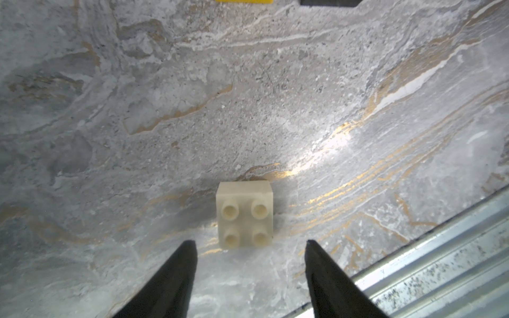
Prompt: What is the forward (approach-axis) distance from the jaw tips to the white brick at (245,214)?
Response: 1.4 centimetres

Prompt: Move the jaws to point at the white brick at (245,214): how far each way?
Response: left by 0.3 centimetres; up by 1.1 centimetres

